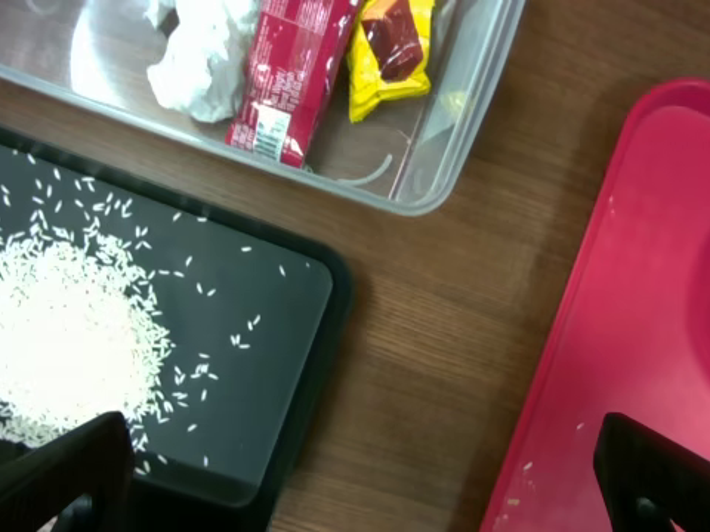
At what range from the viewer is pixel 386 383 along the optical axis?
308mm

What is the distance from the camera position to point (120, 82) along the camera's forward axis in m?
0.291

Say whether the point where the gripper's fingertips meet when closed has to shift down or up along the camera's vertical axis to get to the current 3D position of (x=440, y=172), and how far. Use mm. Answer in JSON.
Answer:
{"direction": "up", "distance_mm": 76}

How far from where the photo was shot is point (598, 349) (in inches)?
12.49

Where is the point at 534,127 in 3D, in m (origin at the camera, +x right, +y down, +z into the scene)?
(0.119, -0.091, 0.313)

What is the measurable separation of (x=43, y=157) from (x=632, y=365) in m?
0.396

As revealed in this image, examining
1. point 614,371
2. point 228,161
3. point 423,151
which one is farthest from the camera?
point 614,371

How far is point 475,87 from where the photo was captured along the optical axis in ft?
0.710

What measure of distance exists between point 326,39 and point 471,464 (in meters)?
0.275

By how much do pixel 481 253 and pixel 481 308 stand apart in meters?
0.036

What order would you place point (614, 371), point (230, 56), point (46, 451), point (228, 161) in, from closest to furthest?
1. point (46, 451)
2. point (230, 56)
3. point (228, 161)
4. point (614, 371)

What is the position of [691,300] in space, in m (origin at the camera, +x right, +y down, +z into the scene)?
(0.232, 0.024, 0.322)

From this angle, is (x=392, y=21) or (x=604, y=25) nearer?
(x=392, y=21)

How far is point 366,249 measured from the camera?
1.001 feet

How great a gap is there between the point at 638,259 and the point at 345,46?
23.5cm

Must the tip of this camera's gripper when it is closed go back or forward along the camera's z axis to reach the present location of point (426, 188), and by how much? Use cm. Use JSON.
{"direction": "forward", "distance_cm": 13.8}

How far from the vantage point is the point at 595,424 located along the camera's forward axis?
0.318m

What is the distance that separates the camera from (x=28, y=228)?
285mm

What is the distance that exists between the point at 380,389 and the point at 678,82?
277 mm

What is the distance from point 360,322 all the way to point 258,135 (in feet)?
0.422

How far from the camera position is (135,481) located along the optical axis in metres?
0.293

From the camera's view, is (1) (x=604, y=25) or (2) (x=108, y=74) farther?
(1) (x=604, y=25)

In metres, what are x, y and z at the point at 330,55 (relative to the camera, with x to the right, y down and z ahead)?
(-0.013, -0.112, 0.256)

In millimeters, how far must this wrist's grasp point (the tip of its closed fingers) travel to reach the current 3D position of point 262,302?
210

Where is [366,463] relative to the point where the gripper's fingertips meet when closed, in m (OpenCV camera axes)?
(0.006, 0.093, 0.213)

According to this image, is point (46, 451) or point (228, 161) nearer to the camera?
point (46, 451)

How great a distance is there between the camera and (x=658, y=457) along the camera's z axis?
74 mm
